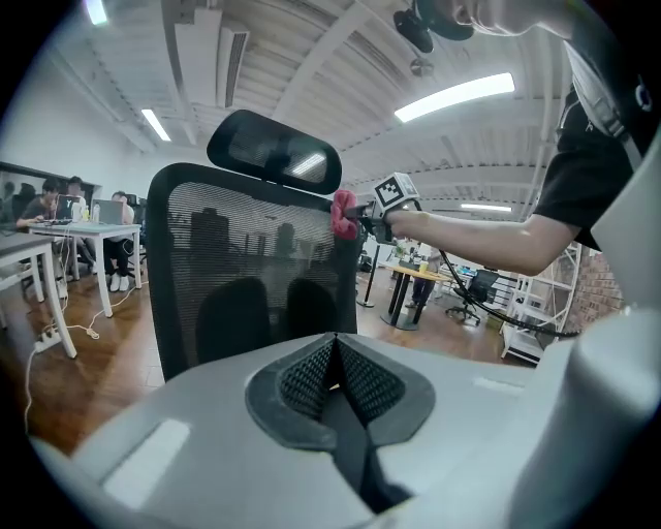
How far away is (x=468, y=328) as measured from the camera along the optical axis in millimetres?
1909

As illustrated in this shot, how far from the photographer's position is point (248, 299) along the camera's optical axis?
0.844 feet

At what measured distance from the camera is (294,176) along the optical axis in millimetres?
380

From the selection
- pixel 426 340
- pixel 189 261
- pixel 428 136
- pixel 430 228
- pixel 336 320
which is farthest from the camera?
pixel 428 136

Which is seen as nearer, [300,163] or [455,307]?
[300,163]

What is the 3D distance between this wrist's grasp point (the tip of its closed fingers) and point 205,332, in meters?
0.24

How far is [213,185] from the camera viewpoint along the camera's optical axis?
0.819ft

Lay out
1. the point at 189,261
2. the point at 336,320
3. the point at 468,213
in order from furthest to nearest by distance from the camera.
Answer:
the point at 468,213 → the point at 336,320 → the point at 189,261

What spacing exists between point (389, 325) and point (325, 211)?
1.88m

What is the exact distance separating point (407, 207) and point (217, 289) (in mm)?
421

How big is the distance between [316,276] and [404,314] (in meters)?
2.25

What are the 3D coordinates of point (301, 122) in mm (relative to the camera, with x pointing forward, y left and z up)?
(2233, 568, 2499)

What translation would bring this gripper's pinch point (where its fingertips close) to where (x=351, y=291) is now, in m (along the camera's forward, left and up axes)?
(0.291, -0.042, -0.028)

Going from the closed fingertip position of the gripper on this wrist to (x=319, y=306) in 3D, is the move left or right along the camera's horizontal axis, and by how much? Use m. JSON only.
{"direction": "left", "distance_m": 0.037}

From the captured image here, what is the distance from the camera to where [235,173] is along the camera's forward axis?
11.72 inches

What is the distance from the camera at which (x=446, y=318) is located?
2.22 meters

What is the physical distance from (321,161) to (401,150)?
3164 mm

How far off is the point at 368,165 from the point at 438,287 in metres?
3.58

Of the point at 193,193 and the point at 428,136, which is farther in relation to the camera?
the point at 428,136

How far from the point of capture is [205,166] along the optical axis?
23.2 cm

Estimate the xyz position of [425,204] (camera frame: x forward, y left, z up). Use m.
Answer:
(4.454, -2.985, 1.841)

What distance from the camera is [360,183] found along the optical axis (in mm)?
4662

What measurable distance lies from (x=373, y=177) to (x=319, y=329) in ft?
15.38

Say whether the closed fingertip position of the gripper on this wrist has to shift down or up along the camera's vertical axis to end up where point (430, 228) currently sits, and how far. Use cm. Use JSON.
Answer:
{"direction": "up", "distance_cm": 12.0}

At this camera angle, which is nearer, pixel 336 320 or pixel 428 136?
pixel 336 320

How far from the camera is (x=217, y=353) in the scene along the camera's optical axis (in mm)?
203

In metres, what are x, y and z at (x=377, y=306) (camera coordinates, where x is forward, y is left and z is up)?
(2.419, -0.727, -0.738)
